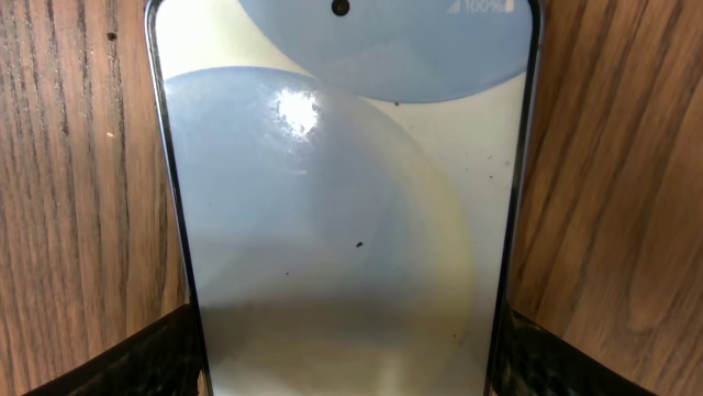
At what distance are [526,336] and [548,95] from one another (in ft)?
0.177

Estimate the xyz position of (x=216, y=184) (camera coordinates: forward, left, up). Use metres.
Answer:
(0.083, 0.032, 0.003)

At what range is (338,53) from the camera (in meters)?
0.075

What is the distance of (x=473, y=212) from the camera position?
3.36 inches

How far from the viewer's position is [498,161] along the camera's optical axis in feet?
0.268

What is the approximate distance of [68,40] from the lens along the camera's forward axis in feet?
0.251

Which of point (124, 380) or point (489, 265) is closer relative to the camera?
point (124, 380)

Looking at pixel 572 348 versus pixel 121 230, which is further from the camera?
pixel 121 230

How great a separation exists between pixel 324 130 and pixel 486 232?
46 millimetres

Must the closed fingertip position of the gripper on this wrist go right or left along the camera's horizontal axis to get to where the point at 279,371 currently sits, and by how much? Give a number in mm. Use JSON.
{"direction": "left", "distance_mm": 19}

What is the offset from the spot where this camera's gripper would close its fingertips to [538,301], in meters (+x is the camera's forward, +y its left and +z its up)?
(0.000, -0.051, 0.006)

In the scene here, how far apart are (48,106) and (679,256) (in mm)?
159

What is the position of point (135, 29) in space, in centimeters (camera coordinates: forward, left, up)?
(7.6, 4.7, 3.6)

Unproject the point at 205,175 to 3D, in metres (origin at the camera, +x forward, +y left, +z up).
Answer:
(0.083, 0.034, 0.005)

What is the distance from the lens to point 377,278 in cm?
9.0

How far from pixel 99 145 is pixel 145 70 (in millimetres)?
22

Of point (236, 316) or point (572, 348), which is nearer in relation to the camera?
point (572, 348)

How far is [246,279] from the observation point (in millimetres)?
90

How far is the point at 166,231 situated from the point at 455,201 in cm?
7.2

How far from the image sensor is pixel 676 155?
84 millimetres

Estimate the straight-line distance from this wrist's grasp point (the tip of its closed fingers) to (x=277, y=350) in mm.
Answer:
21

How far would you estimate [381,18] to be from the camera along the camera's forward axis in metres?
0.071

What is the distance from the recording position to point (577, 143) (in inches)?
3.27
